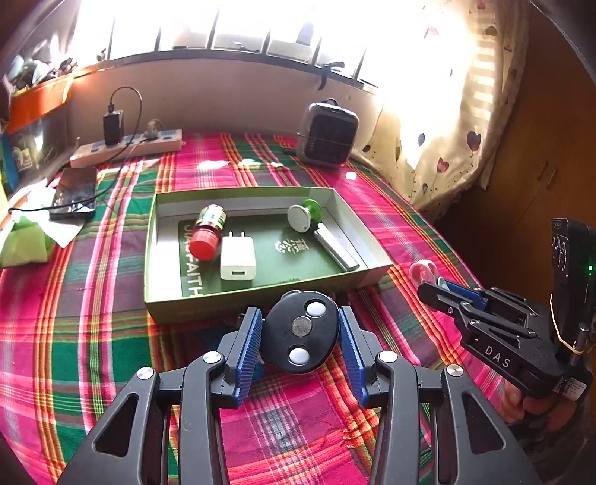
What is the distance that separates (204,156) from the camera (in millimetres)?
381

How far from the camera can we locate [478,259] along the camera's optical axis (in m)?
0.78

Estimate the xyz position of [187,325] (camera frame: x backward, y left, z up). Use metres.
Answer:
(-0.169, 0.091, -0.059)

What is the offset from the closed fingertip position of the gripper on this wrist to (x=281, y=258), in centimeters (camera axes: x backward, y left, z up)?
(-11.8, 1.7, 3.0)

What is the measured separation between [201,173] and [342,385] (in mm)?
345

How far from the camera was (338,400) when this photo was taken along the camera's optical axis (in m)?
0.16

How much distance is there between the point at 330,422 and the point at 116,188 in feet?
1.31

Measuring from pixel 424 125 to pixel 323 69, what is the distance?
32.9 cm

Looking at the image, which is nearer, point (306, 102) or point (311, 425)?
point (311, 425)

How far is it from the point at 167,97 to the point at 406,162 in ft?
2.21

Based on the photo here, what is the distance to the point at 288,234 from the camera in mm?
278

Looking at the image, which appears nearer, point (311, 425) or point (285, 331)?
point (285, 331)

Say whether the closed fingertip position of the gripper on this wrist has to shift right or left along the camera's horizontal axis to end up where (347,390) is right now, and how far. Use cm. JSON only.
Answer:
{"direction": "right", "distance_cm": 4.2}

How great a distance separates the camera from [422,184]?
584mm

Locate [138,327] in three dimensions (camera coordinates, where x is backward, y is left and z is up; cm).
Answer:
(-15.2, 13.3, -6.2)

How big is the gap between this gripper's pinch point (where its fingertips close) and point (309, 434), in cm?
10.0

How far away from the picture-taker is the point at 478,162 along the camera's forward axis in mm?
476

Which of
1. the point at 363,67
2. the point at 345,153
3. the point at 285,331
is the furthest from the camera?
the point at 363,67

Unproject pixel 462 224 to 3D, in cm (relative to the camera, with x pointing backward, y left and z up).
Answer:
(-82.9, -74.1, 13.1)

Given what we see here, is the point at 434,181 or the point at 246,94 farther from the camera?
the point at 434,181

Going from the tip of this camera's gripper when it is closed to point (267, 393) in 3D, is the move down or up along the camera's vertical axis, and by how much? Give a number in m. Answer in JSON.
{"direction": "down", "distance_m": 0.070}

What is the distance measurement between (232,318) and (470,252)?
1037 mm

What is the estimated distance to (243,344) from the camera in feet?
0.28

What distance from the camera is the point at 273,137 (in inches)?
21.16

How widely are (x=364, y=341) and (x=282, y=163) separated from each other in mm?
410

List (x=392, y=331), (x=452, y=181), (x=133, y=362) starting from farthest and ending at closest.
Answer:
(x=452, y=181) → (x=392, y=331) → (x=133, y=362)

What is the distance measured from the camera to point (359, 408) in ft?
0.50
